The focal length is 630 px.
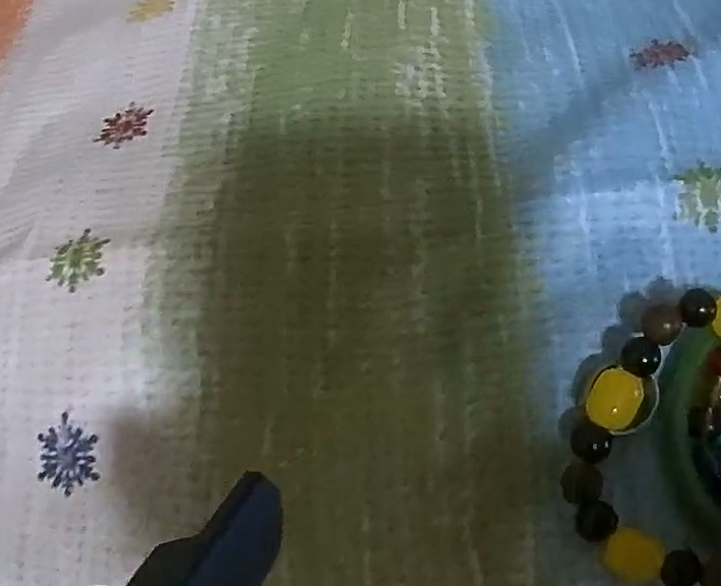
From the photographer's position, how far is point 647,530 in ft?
0.419

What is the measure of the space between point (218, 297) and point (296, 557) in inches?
2.84

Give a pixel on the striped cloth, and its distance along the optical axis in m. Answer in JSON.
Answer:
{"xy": [389, 51], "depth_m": 0.199}

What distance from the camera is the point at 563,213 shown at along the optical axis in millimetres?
162

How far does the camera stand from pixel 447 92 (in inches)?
7.39

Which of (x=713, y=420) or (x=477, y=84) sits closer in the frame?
(x=713, y=420)

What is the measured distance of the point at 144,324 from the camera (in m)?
0.171

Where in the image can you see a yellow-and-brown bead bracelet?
[615, 401]

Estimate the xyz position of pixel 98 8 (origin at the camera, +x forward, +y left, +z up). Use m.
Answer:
(0.244, 0.124, 0.125)

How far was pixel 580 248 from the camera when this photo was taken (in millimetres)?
158

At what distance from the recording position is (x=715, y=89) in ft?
0.550

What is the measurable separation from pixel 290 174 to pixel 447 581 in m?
0.121

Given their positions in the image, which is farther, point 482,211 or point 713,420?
point 482,211

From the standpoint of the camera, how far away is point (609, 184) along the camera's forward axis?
0.162 meters

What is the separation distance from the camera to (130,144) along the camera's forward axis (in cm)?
20.2

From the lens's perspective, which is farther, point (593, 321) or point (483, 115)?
point (483, 115)

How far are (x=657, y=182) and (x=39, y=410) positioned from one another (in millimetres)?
191

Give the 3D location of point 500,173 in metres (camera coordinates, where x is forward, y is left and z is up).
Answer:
(0.172, -0.039, 0.034)

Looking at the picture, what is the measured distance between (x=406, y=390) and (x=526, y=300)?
1.51 inches
